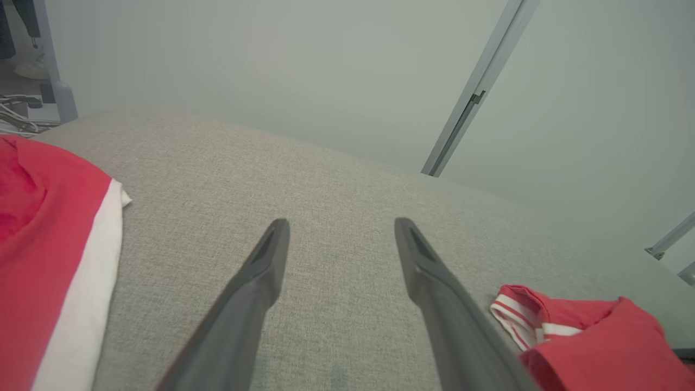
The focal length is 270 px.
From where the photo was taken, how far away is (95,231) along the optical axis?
173 mm

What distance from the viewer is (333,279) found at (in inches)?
8.21

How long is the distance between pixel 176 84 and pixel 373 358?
736 millimetres

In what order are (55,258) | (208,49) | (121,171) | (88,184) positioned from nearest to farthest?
(55,258), (88,184), (121,171), (208,49)

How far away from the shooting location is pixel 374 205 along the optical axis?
0.31 meters

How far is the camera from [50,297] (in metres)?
0.14

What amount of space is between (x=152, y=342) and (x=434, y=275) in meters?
0.16

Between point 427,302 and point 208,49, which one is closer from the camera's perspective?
point 427,302

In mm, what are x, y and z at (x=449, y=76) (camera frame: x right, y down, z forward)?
(256, -286, 660)

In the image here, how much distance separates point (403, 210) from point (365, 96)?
0.44 meters

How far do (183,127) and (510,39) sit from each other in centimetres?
72.8

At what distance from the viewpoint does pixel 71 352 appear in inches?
4.86

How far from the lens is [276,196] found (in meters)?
0.28

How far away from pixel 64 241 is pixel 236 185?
13.5 centimetres

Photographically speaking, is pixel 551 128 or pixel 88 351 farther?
pixel 551 128

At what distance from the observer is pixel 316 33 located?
594 millimetres

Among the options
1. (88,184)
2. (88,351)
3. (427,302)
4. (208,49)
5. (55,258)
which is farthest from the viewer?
(208,49)

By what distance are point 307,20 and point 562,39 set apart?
61.2cm

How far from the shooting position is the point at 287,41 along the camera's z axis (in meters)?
0.60

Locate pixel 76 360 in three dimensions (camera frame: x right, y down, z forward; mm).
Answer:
(-132, 83, 123)

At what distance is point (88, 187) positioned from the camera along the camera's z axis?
196 millimetres

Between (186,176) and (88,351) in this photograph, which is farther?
(186,176)

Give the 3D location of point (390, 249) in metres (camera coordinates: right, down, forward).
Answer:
(0.042, 0.056, 0.255)
